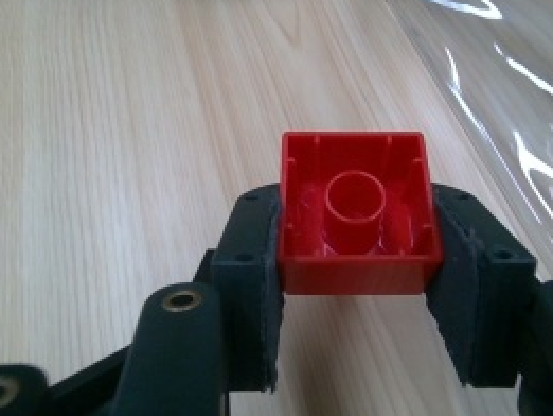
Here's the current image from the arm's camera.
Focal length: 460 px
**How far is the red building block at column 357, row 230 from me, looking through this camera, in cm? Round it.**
9

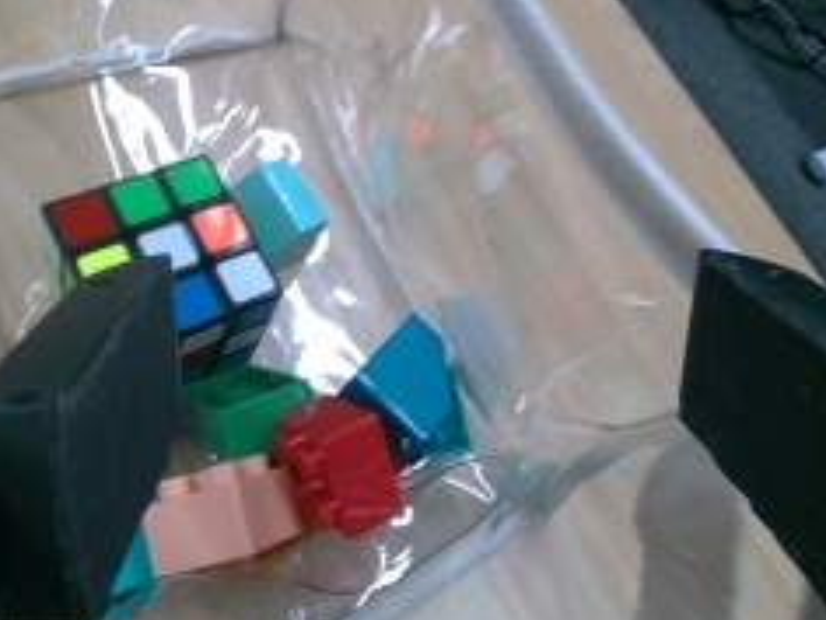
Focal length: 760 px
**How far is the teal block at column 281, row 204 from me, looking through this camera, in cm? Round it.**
28

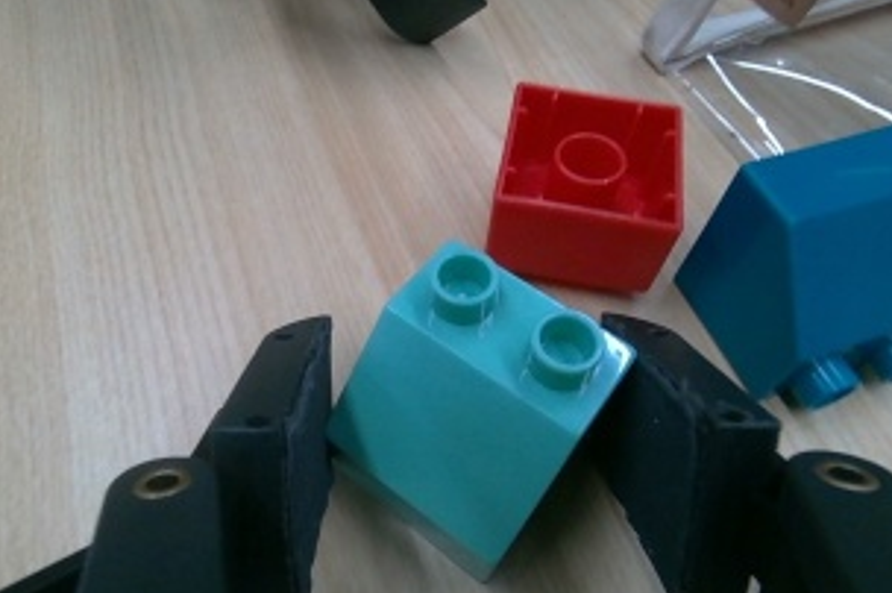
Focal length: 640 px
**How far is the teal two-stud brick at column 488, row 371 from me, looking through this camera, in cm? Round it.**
7

